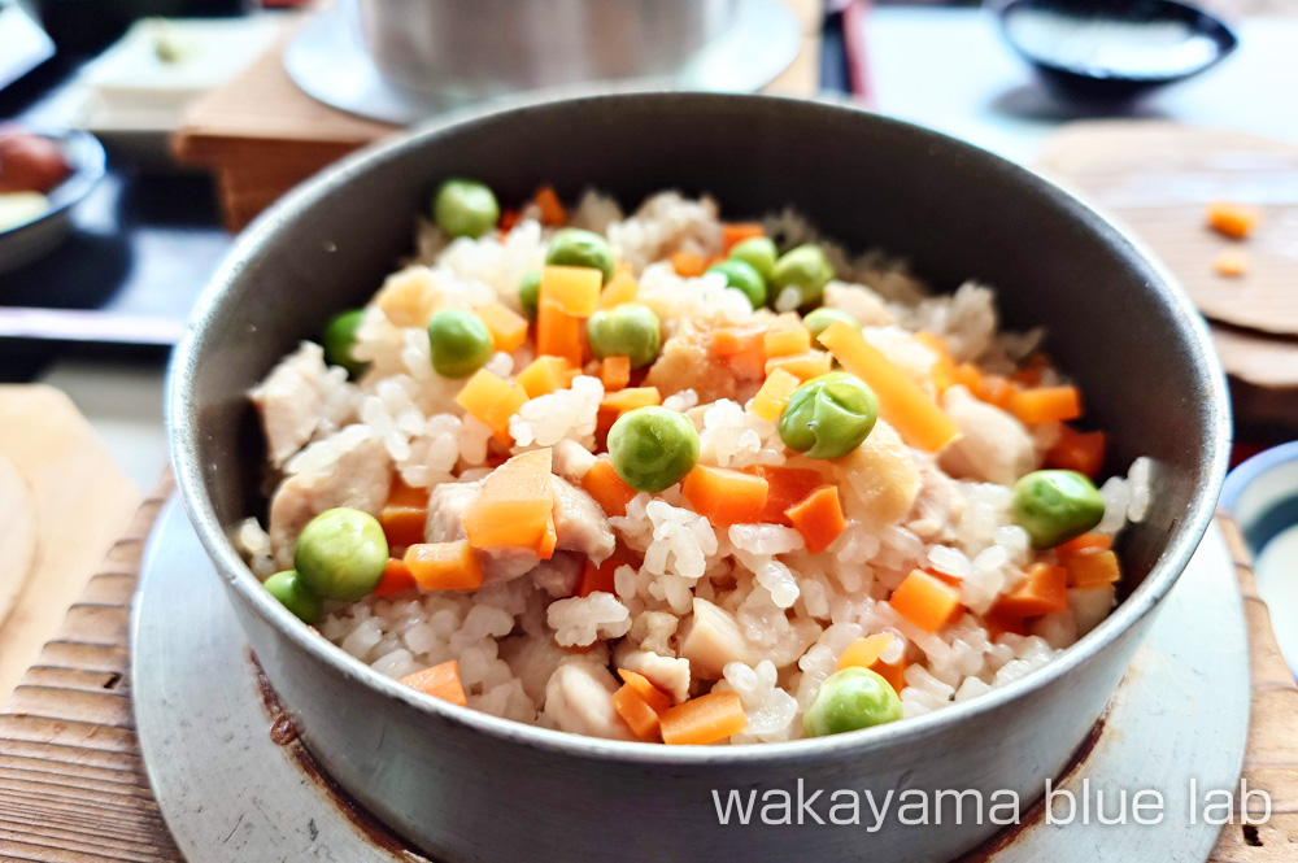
Question: Width across the small orange food piece at (513, 504), please. Reply in plain English.
Answer: Probably around 0.9cm.

Question: Jaw opening for the green pea at (828, 415)? Reply in plain English.
Answer: Close to 0.9cm.

Question: I'm curious how long the small orange food piece at (513, 504) is. Reply in plain English.
Answer: That's around 1.3cm.

